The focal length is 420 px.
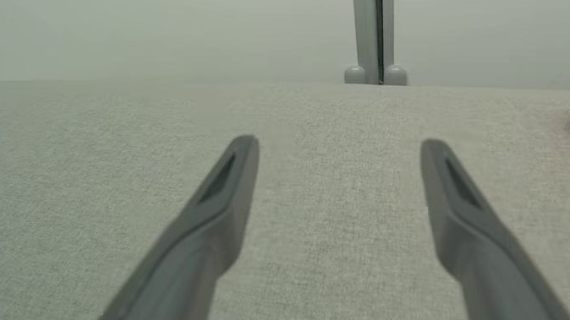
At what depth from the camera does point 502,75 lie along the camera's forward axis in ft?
2.057

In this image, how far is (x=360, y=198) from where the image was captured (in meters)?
0.278

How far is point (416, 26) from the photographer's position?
628 millimetres

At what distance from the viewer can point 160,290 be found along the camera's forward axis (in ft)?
0.229

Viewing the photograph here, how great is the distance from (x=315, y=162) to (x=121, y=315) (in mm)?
256

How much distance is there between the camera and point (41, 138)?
420 millimetres

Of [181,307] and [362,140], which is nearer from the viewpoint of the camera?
[181,307]

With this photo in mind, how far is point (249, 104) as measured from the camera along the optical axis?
418 mm

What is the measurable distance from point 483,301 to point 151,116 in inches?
15.67

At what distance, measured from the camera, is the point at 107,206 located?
0.317 meters

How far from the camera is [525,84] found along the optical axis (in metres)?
0.623

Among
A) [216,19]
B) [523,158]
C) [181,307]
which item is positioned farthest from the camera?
[216,19]

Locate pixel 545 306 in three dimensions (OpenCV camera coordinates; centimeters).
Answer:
(4.0, 2.3, 6.0)

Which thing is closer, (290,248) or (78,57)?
(290,248)

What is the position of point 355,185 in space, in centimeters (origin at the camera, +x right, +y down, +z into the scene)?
(5.0, 1.7, 29.0)

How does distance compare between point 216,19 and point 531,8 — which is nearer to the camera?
point 531,8

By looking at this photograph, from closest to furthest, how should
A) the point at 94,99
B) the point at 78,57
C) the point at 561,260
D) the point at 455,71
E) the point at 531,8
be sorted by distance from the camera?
1. the point at 561,260
2. the point at 94,99
3. the point at 531,8
4. the point at 455,71
5. the point at 78,57

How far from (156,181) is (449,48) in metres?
0.510

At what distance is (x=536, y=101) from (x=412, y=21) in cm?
32.2

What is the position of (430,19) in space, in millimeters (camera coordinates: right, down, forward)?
(229, -223, 612)

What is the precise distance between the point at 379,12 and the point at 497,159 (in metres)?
0.431

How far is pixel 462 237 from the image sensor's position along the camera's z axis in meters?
0.076

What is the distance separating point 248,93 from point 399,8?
12.89 inches
